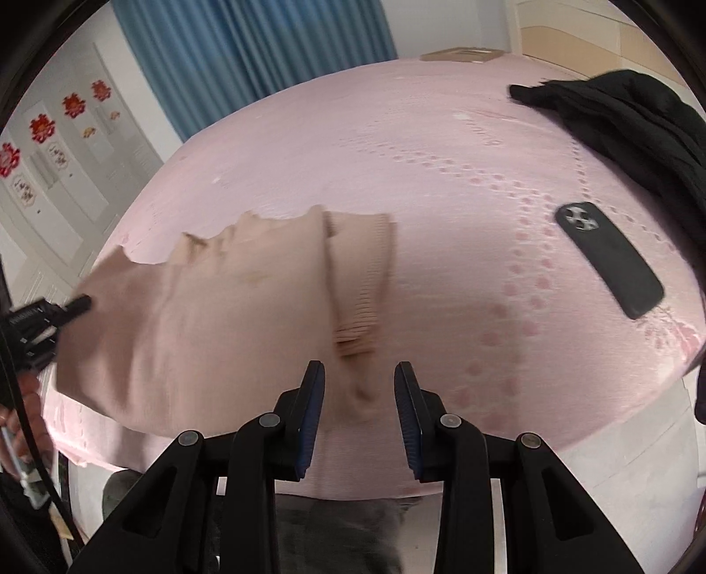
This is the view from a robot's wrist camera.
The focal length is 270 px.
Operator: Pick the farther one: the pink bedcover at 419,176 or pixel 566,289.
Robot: The pink bedcover at 419,176 sits farther back.
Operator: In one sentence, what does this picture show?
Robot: It shows a two-jawed gripper in front of a bed where a piece of clothing is being handled, with a phone lying nearby.
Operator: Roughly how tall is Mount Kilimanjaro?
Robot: About 5,895 metres
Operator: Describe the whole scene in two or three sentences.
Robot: A beige garment with a ribbed edge lies on a bed with a pink patterned cover, and another gripper at the left is holding it by one side. A phone and a bundle of dark fabric are on the right side of the bed. Behind the bed are a curtain and pale doors with red flower decorations.
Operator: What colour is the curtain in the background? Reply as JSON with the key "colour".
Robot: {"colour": "blue"}
